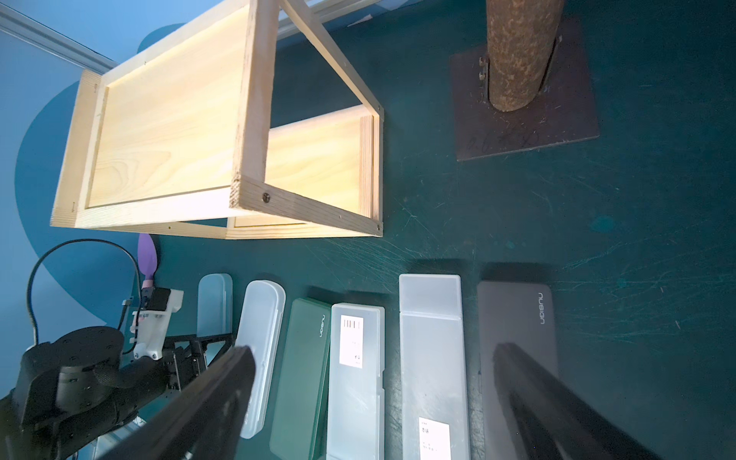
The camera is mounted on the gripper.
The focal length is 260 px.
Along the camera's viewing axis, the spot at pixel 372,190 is 36 cm out.
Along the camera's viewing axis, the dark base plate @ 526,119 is 30 cm out.
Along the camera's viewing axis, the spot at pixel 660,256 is 24 cm out.
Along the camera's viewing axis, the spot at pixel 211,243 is 52 cm out.
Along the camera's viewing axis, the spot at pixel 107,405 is 30 cm out.
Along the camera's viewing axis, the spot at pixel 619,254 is 25 cm out.
